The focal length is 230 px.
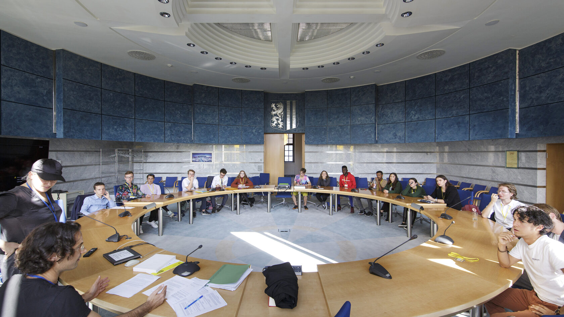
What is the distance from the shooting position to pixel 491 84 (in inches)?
212

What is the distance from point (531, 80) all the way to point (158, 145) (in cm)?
994

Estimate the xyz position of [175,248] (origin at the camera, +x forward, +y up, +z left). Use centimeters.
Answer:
(417, -159, 190)

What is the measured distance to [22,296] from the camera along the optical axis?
120cm

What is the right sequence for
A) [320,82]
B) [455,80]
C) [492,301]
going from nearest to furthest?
[492,301] → [455,80] → [320,82]

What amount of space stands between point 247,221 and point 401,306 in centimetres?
452

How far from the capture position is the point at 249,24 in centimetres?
516

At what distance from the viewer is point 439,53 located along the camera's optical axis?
529cm

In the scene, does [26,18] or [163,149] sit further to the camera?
[163,149]

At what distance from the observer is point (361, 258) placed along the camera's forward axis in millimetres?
3744

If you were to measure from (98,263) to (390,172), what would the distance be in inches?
325

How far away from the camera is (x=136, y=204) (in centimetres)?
439

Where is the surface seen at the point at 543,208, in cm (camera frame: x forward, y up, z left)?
(233, -50, -259)

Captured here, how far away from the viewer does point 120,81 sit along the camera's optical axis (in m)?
6.30

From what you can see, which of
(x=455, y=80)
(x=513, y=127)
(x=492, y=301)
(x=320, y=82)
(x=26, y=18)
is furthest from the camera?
(x=320, y=82)

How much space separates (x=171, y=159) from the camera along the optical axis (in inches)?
325

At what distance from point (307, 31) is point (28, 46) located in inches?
224

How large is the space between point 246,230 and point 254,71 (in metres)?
4.25

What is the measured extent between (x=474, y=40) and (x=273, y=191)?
549 cm

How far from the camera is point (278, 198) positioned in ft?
26.6

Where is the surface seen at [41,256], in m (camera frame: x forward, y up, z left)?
(1.30, -0.55, 1.33)

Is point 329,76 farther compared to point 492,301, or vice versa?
point 329,76

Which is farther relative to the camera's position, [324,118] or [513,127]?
[324,118]
